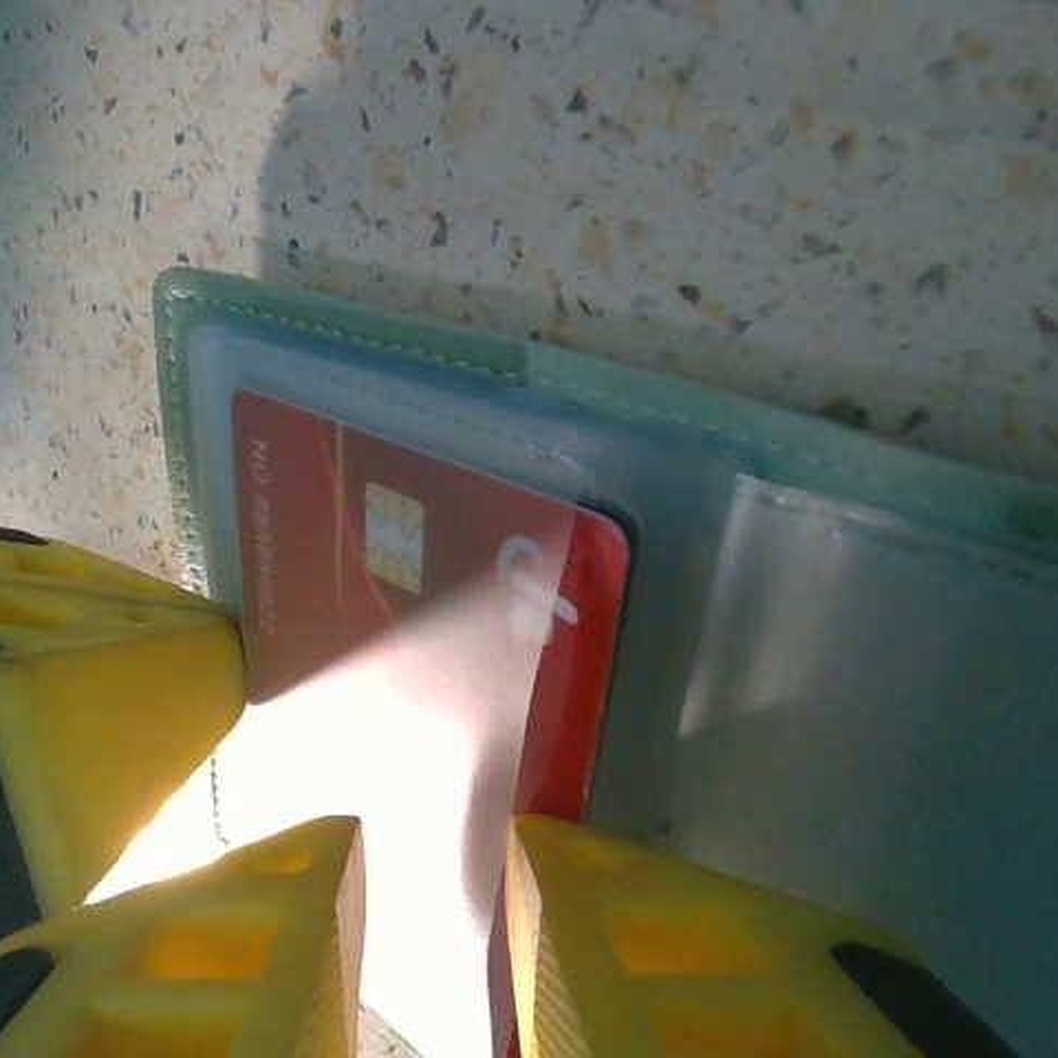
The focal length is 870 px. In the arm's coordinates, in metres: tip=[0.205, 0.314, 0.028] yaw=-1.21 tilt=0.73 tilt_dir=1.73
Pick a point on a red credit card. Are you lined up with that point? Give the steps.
Red credit card: at (362, 527)
Going straight down, the gripper lands at: (479, 823)
Gap right in the picture: about -0.016 m
Gap up in the picture: about 0.033 m
Picture right, in the arm's axes = (cos(yaw), sin(yaw)) = (cos(-1.21), sin(-1.21)) = (0.353, -0.936)
Picture up, in the arm's axes = (-sin(yaw), cos(yaw)) = (0.936, 0.353)
Move = gap right * picture right + gap up * picture up = -0.016 * (0.353, -0.936) + 0.033 * (0.936, 0.353) = (0.025, 0.027) m
Target = tip + move = (0.205, 0.314) + (0.025, 0.027) = (0.230, 0.341) m
Distance to move = sqrt(0.025^2 + 0.027^2) = 0.037 m
Lined up (within 0.02 m)? 0.037 >= 0.02, so no
